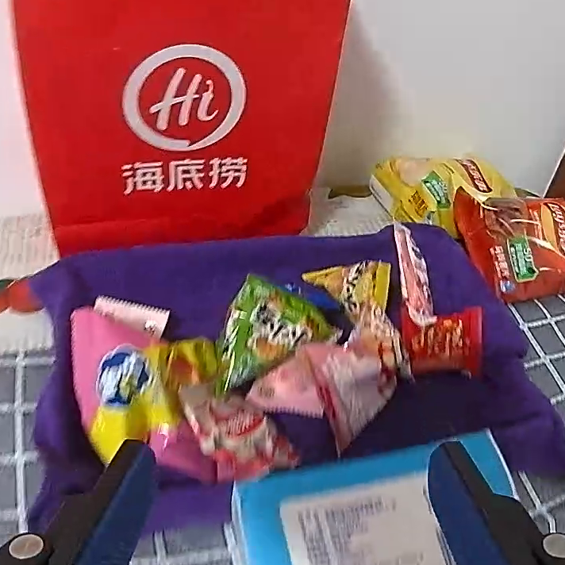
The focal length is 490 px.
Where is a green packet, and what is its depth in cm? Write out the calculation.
Position in the image: (271, 320)
Edge pixels: (239, 290), (278, 363)
Apparent size = √((278 - 239)² + (363 - 290)²) = 83 px
Real size ≈ 5.2 cm
Distance = focal length × real size / apparent size = 490 × 5.2 / 83 = 30.7 cm
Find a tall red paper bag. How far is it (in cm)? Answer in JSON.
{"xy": [179, 59], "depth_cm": 27.9}
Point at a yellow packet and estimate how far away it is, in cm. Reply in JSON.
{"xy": [413, 188], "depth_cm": 47.0}
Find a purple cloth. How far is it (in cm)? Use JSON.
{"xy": [192, 282], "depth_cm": 37.6}
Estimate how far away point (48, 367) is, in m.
0.324
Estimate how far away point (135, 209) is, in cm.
36.7
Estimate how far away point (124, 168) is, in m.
0.335
